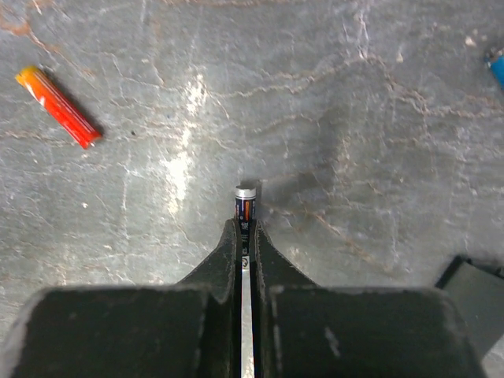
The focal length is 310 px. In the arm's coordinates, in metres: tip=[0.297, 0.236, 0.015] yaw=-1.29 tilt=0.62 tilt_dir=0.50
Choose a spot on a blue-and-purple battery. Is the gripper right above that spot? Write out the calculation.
Blue-and-purple battery: at (244, 193)
Spot straight below the gripper: (245, 227)
Error right in the image ≈ -0.001 m
Error up in the image ≈ 0.018 m
Image right, in the arm's axes = (cos(yaw), sin(yaw)) = (cos(-1.29), sin(-1.29)) = (0.277, -0.961)
Image up, in the arm's axes = (-sin(yaw), cos(yaw)) = (0.961, 0.277)
Move = error right × image right + error up × image up = -0.001 × (0.277, -0.961) + 0.018 × (0.961, 0.277) = (0.017, 0.006) m
Target = tip + move = (0.297, 0.236) + (0.017, 0.006) = (0.314, 0.242) m
Distance to move = √(0.017² + 0.006²) = 0.018 m
Lined up (within 0.02 m)? 0.018 < 0.02, so yes
